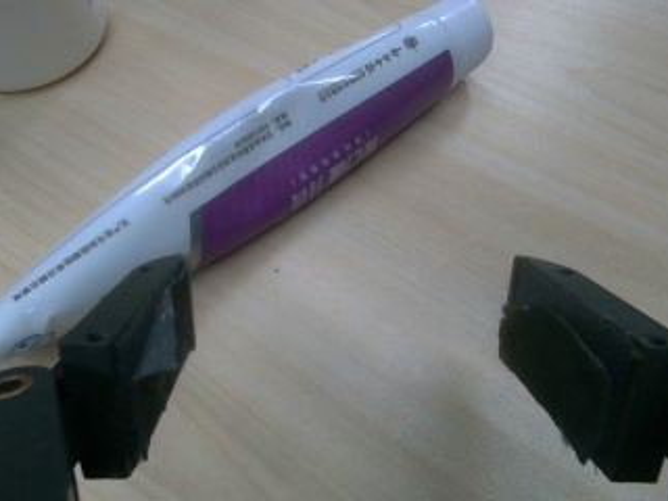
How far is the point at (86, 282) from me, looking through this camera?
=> 0.110 metres
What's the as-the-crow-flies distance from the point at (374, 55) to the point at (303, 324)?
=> 0.088 metres
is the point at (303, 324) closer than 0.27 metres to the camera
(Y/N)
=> Y
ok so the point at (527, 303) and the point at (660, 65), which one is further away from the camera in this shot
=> The point at (660, 65)
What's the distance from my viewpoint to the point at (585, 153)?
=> 0.166 metres
